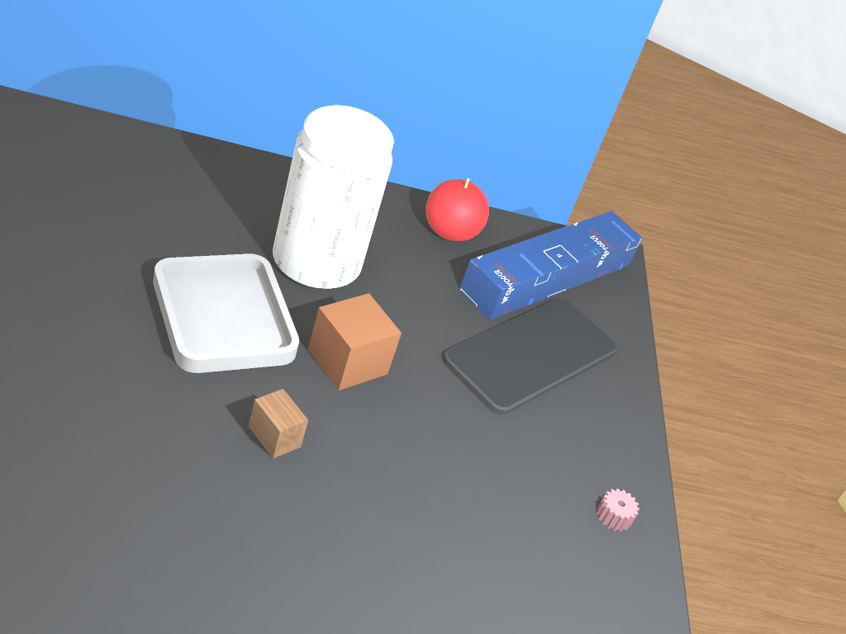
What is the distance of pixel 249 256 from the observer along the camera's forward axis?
3.251 feet

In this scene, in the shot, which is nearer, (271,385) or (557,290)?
(271,385)

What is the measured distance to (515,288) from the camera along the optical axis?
3.350 feet

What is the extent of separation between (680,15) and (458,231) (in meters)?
2.687

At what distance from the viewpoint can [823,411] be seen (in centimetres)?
250.6

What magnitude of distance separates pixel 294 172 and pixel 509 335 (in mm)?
236

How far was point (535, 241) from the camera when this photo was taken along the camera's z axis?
107.1cm

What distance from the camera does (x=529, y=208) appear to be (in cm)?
157.6

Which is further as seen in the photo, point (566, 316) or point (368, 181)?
point (566, 316)

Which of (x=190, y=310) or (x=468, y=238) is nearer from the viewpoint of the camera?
(x=190, y=310)

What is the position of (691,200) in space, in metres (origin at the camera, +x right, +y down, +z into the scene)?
(0.696, -0.304, 2.988)

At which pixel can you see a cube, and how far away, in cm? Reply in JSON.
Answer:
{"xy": [354, 341], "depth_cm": 89.9}

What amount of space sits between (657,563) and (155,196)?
1.769ft

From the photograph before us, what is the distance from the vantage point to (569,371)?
39.32 inches

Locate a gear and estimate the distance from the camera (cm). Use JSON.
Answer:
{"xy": [617, 509], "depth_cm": 88.5}

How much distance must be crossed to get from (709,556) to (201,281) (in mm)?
1436

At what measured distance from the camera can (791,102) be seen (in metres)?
3.496

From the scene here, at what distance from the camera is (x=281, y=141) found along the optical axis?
152.9cm

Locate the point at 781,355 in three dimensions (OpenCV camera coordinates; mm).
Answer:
(813, 87, 2612)
